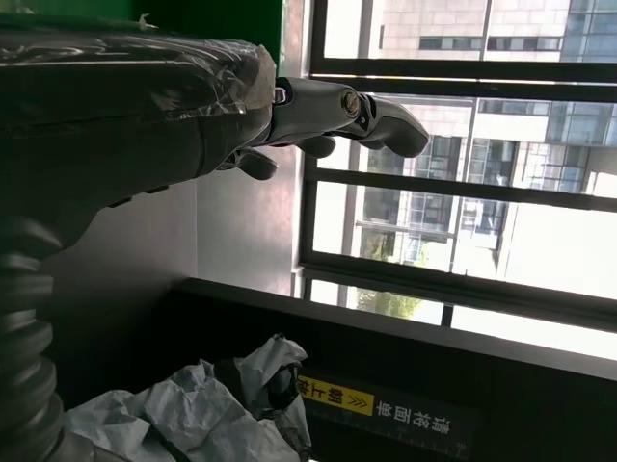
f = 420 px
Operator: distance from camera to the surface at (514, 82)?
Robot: 2.35 metres
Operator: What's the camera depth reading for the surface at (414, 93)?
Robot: 2.57 metres
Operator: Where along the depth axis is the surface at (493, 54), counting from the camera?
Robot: 2.38 metres
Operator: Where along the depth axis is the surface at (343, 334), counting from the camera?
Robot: 0.38 metres
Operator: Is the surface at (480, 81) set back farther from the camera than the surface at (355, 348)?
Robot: yes
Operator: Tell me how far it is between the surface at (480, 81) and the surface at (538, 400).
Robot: 2.47 metres
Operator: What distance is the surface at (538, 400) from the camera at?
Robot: 0.32 metres
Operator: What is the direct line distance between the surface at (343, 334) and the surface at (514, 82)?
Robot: 2.46 metres
